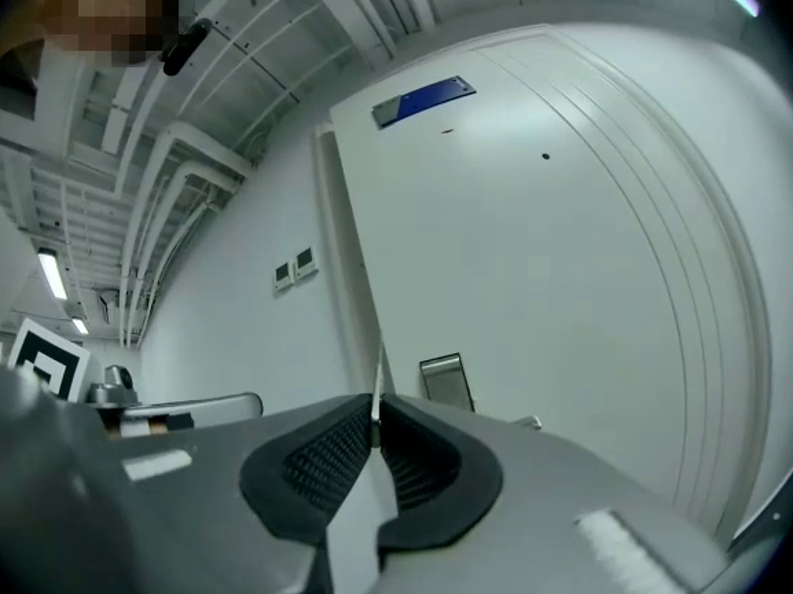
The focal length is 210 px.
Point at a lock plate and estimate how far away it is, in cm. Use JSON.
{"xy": [444, 377], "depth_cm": 32.2}
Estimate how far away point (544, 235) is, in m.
0.298
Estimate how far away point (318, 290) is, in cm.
56.6
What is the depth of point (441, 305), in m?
0.350
